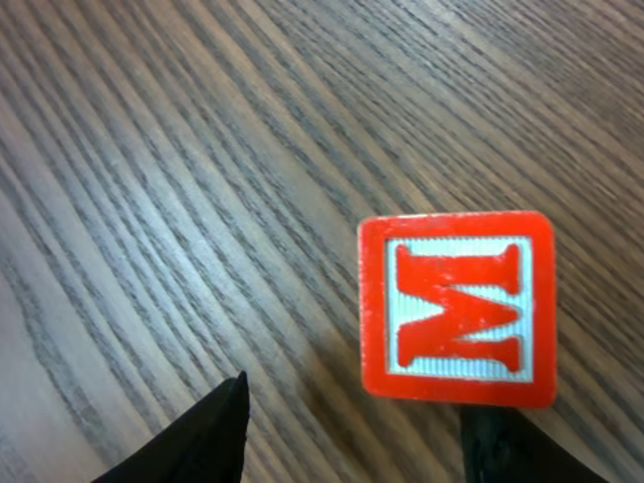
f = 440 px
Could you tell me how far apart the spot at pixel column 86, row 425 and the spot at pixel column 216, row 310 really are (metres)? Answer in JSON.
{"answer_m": 0.058}

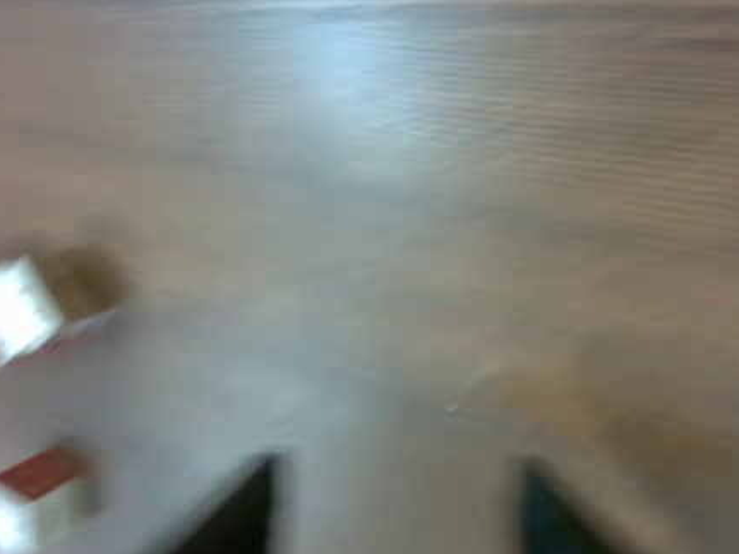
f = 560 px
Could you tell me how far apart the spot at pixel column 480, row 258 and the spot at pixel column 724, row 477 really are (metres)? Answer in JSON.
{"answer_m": 0.085}

